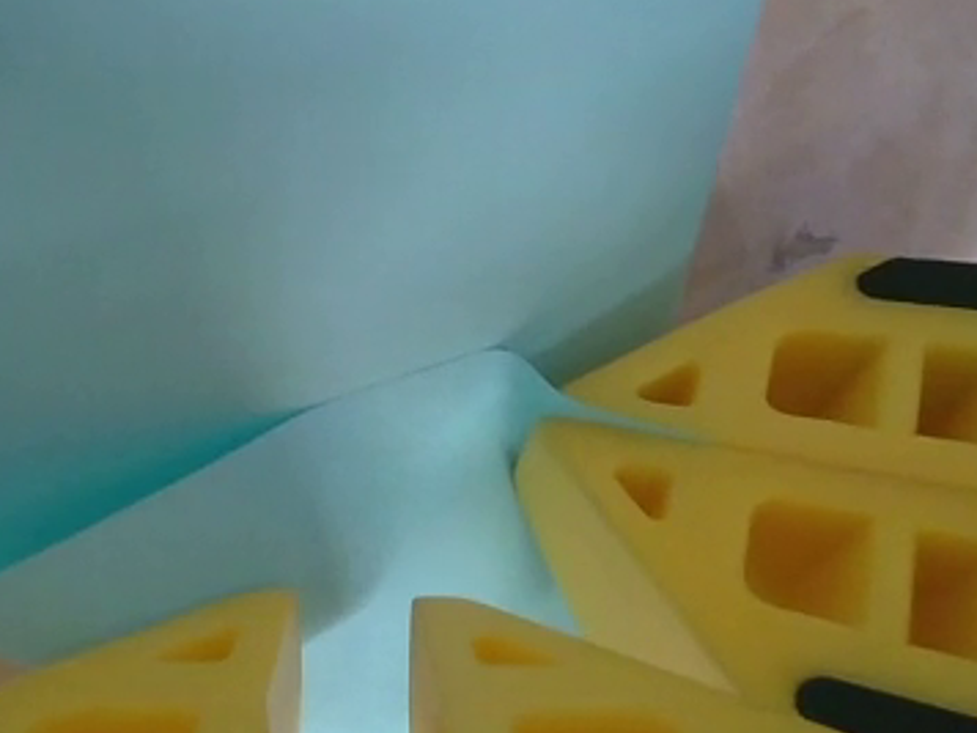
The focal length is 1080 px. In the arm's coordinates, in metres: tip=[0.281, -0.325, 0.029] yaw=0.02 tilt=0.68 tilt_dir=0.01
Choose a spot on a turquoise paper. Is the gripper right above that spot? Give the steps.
Turquoise paper: at (179, 15)
Spot straight below the gripper: (282, 573)
Error right in the image: about -0.006 m
Error up in the image: about 0.053 m
Image right, in the arm's axes = (cos(yaw), sin(yaw)) = (cos(0.02), sin(0.02)) = (1.000, 0.020)
Image up, in the arm's axes = (-sin(yaw), cos(yaw)) = (-0.020, 1.000)
Move = error right * image right + error up * image up = -0.006 * (1.000, 0.020) + 0.053 * (-0.020, 1.000) = (-0.007, 0.053) m
New position = tip + move = (0.281, -0.325) + (-0.007, 0.053) = (0.274, -0.272) m
Length of the move = sqrt((-0.007)^2 + 0.053^2) = 0.053 m
Lined up (within 0.02 m)? 0.053 >= 0.02, so no
